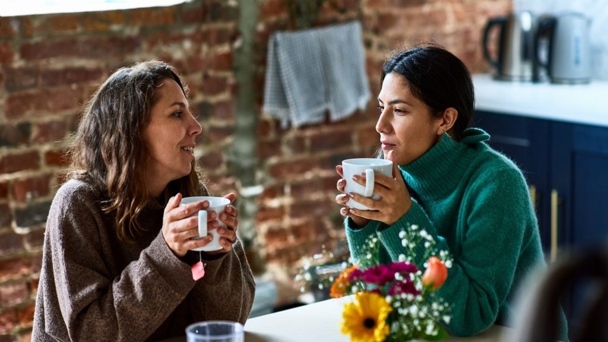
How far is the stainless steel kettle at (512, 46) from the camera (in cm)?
439.8
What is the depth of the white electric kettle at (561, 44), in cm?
423.3
